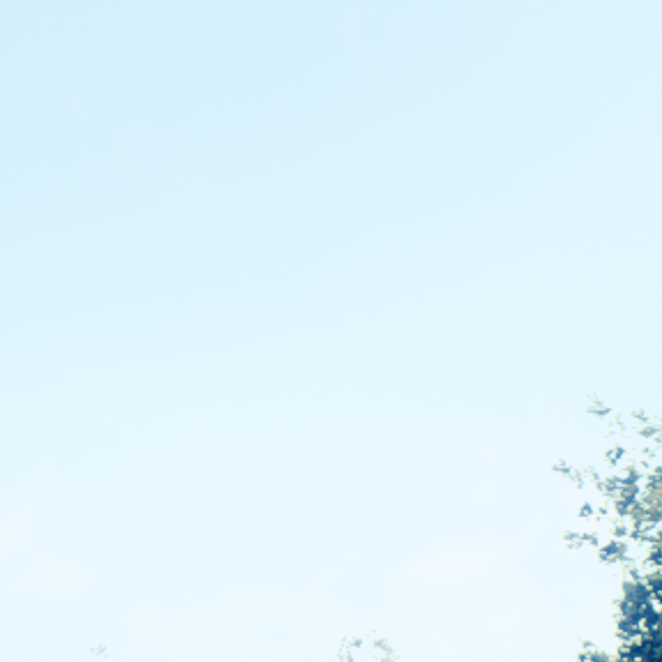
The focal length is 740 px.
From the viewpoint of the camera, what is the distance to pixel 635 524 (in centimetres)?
4212

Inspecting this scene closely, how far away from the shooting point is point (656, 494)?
36.4 metres

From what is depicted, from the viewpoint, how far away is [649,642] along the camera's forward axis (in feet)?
233

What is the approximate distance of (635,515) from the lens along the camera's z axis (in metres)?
42.0
